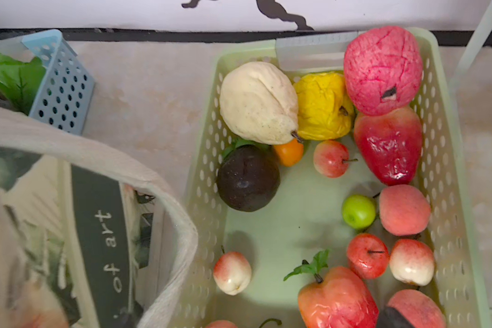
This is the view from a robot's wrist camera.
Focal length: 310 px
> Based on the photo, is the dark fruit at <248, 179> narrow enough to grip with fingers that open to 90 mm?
yes
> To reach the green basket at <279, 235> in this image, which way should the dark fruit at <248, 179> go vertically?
down
